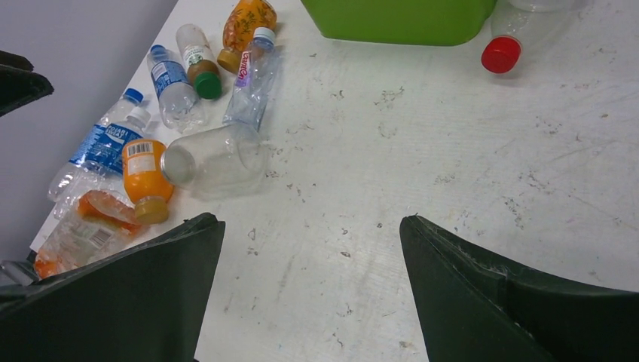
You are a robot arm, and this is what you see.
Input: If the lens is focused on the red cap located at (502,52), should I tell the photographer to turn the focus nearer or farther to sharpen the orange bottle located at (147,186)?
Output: farther
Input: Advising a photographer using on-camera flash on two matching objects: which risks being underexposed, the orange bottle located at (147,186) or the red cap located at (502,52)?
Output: the orange bottle
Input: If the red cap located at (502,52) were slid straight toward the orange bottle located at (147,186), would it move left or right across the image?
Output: left
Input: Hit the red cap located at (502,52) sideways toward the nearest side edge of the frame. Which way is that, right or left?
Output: right
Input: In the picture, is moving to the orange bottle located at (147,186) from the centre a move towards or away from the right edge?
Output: away from
